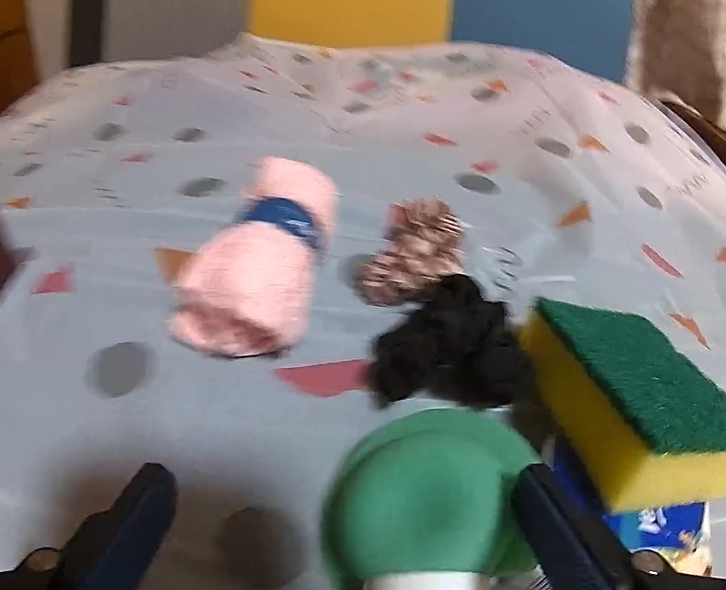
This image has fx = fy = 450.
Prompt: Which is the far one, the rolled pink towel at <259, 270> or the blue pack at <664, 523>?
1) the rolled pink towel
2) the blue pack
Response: 1)

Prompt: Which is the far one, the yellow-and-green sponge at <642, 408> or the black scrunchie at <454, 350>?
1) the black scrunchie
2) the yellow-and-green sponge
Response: 1)

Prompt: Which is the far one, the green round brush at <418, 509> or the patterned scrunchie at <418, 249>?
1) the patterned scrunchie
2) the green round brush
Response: 1)

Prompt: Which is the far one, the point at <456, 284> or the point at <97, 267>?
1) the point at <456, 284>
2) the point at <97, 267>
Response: 2)

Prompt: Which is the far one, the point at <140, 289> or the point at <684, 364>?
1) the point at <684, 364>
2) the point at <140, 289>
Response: 2)

